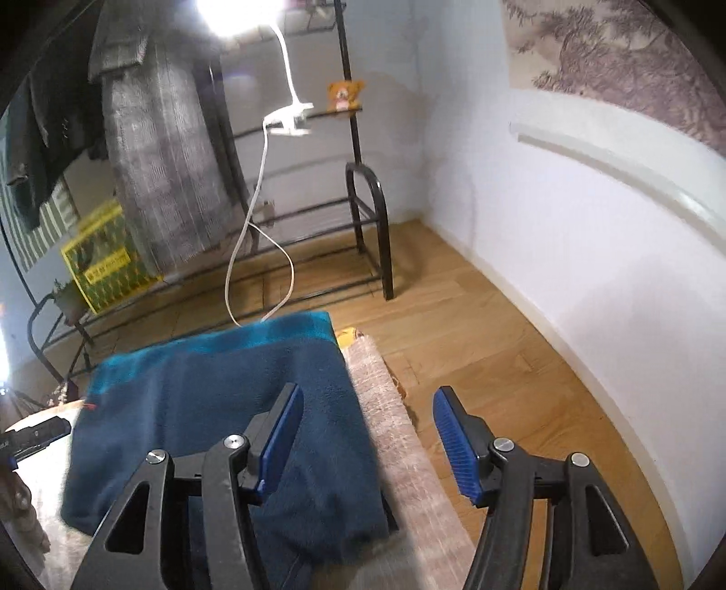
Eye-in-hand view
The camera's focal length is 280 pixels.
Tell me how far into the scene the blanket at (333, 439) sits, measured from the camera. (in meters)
0.147

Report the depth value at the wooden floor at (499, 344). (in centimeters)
68.2

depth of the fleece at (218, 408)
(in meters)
0.169

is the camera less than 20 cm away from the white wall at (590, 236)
No

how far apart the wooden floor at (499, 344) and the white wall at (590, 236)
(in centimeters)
37.1

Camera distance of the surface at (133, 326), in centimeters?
87.1

